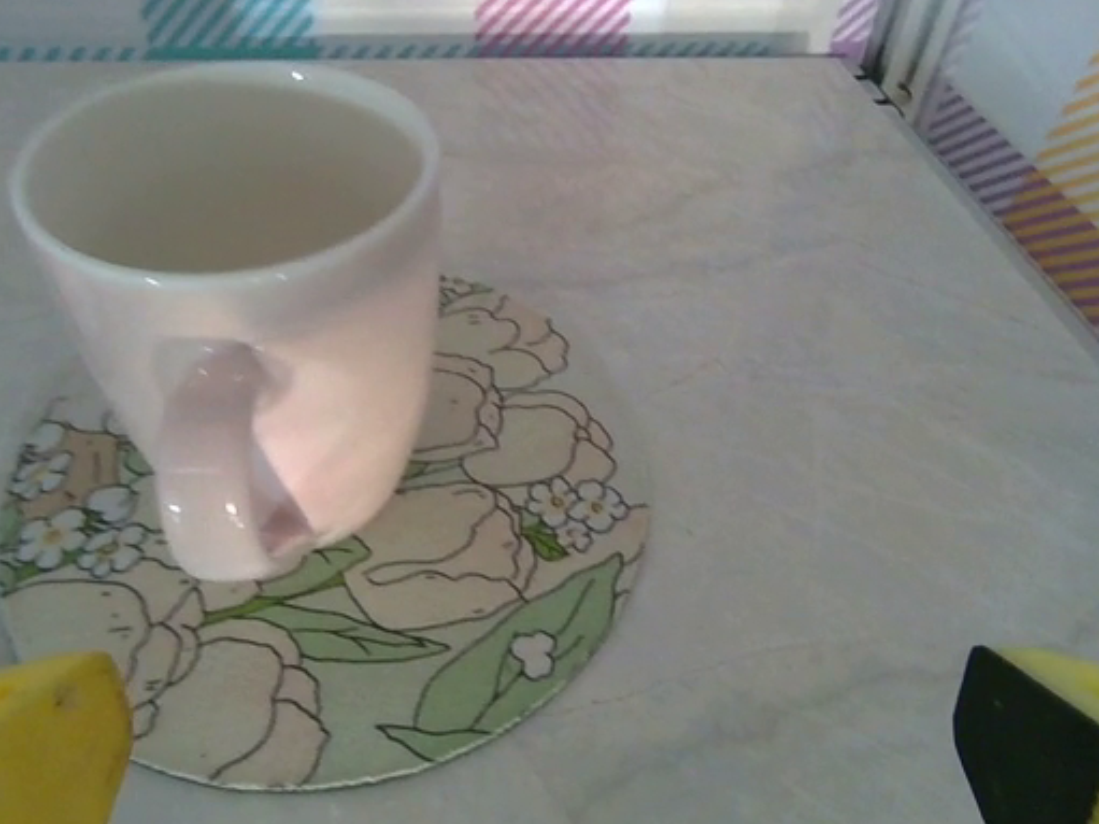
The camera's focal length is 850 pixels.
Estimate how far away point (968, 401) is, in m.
0.280
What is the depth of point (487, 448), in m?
0.252
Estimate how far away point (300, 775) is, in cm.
18.3
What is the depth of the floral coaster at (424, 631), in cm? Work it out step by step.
Actual size ≈ 16.9 cm
Edge pixels: (8, 632), (644, 471)
Size in the image = √((644 - 8)² + (632 - 471)²) = 656 px
Depth = focal length · actual size / size in the image = 850 · 16.9 / 656 = 21.9 cm
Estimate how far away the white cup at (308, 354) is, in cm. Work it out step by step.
Actual size ≈ 11.2 cm
Edge pixels: (176, 71), (380, 508)
Size in the image = √((380 - 176)² + (508 - 71)²) = 482 px
Depth = focal length · actual size / size in the image = 850 · 11.2 / 482 = 19.8 cm
